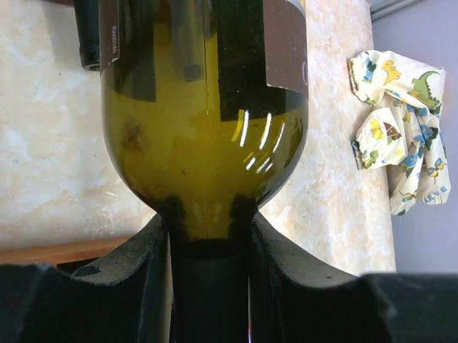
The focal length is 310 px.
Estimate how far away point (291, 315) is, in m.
0.06
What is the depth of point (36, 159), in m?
0.24
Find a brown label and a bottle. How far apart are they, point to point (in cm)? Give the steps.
Brown label: at (288, 37), depth ≈ 9.1 cm
Bottle: at (205, 128), depth ≈ 8.3 cm
Offset in the image plane ≈ 3.7 cm
Depth offset = 9.1 − 8.3 = 0.8 cm
Straight-line distance = √(offset in the image plane² + depth offset²) = √(3.7² + 0.8²) = 3.8 cm
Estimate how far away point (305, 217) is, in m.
0.47
